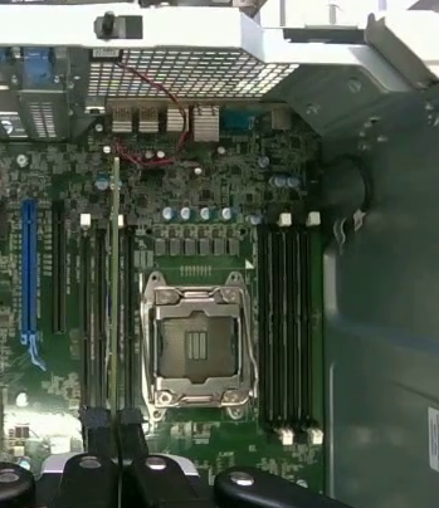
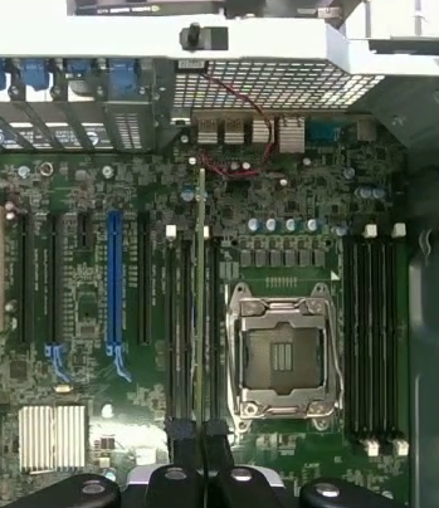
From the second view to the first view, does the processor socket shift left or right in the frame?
left
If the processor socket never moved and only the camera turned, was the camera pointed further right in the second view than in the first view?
no
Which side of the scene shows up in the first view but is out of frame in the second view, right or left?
right
